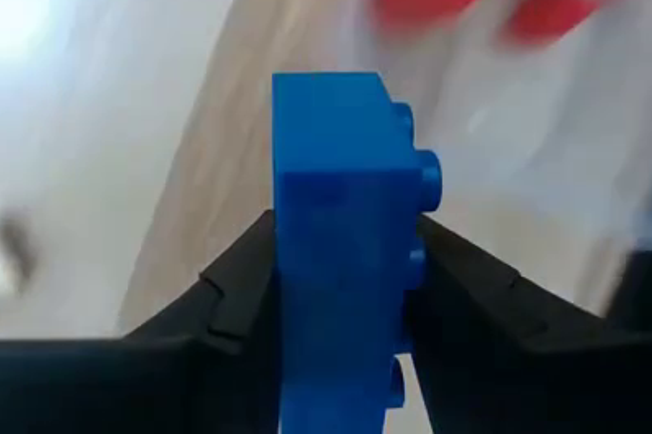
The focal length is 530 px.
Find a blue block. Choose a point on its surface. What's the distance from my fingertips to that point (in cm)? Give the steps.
Where the fingertips would meet: pixel (339, 236), depth ≈ 11.0 cm
Blue block: pixel (356, 180), depth ≈ 7.2 cm
Ahead = object depth - fingertip depth = 7.2 - 11.0 = -3.8 cm
Right of the fingertips ≈ -0.1 cm
Down from the fingertips ≈ -1.4 cm
Total distance = √(ahead² + right² + down²) = √((-3.8)² + (-0.1)² + (-1.4)²) = 4.1 cm
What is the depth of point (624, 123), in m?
0.267
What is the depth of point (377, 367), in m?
0.086
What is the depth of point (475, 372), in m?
0.067
